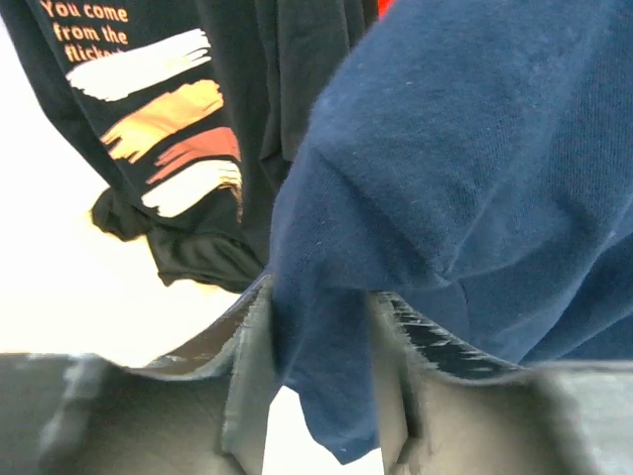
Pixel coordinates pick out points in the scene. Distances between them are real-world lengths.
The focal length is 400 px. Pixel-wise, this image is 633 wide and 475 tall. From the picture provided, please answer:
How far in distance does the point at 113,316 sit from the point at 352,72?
1.680 ft

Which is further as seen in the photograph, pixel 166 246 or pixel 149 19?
pixel 166 246

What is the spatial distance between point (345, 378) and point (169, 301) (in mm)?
360

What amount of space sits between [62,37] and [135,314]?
0.32 m

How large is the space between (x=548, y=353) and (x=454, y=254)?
130mm

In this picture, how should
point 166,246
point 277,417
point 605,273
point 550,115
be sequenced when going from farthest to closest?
point 166,246 > point 277,417 > point 605,273 > point 550,115

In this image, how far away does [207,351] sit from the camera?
0.08m

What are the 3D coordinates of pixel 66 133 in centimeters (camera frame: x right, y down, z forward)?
(-30.9, -12.8, 48.5)

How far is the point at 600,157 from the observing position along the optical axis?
13.5cm

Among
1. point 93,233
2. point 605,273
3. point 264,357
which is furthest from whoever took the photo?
point 93,233

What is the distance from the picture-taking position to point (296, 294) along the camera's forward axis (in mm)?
127

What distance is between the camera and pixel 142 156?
18.58 inches

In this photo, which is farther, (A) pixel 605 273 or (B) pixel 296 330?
(A) pixel 605 273

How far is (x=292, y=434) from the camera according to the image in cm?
41.8

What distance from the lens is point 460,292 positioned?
16.6cm

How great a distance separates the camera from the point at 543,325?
18.2 centimetres

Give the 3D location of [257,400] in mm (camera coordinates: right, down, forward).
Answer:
(-14, 38, 92)

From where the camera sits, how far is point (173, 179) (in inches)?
19.43

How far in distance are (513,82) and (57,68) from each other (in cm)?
47.0

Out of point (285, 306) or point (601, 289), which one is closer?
point (285, 306)

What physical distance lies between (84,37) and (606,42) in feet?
1.39

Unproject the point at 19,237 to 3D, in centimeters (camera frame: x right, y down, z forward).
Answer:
(-48.5, 0.0, 64.2)

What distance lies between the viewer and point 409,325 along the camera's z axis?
3.81 inches
